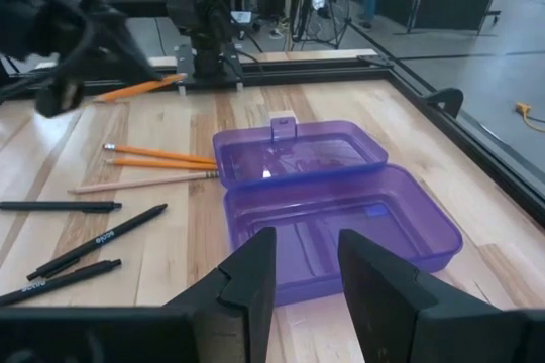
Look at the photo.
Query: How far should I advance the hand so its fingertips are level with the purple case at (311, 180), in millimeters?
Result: The purple case at (311, 180) is 270 mm ahead.
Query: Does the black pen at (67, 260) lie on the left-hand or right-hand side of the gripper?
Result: Pretty sure it's left.
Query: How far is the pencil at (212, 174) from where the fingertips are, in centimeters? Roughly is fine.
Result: 34 cm away.
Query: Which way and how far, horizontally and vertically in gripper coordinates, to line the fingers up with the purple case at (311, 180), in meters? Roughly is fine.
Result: Shift 0.03 m right and 0.08 m down.
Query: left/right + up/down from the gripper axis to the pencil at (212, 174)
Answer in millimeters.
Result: The gripper should go 98 mm left and 83 mm down.
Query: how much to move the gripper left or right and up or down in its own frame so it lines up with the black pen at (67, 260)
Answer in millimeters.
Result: It's 218 mm left and 126 mm down.
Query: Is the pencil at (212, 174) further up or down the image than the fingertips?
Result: The pencil at (212, 174) is further up in the image.
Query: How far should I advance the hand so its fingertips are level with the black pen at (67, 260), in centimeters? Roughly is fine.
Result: Approximately 18 cm.
